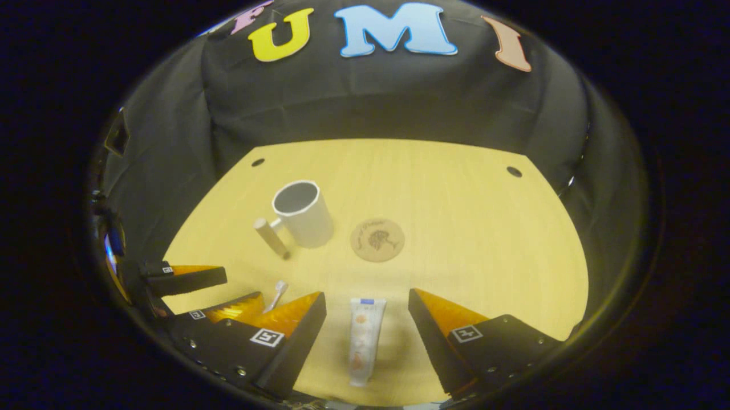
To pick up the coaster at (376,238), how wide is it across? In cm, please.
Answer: 9.1
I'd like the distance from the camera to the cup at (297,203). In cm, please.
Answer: 31.1
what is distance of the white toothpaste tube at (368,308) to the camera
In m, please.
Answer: 0.209
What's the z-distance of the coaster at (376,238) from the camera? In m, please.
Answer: 0.312
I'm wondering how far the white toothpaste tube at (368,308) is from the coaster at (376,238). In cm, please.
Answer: 13.8
